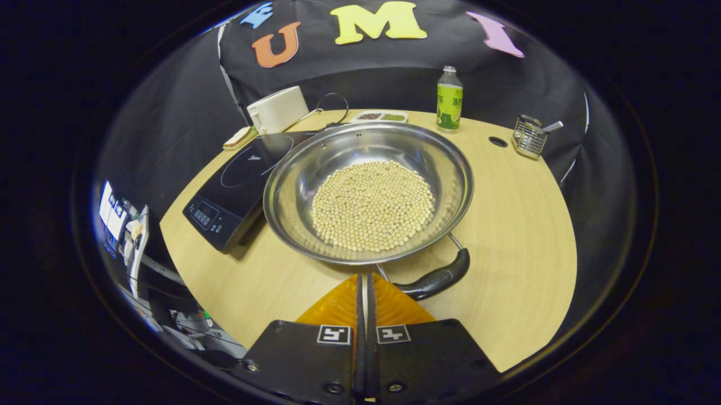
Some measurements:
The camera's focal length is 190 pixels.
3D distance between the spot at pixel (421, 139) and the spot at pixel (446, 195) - 115 millimetres
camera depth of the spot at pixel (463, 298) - 164 millimetres
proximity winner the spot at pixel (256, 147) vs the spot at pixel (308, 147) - The spot at pixel (308, 147)
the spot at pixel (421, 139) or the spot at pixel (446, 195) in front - The spot at pixel (446, 195)
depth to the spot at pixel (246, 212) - 247 millimetres
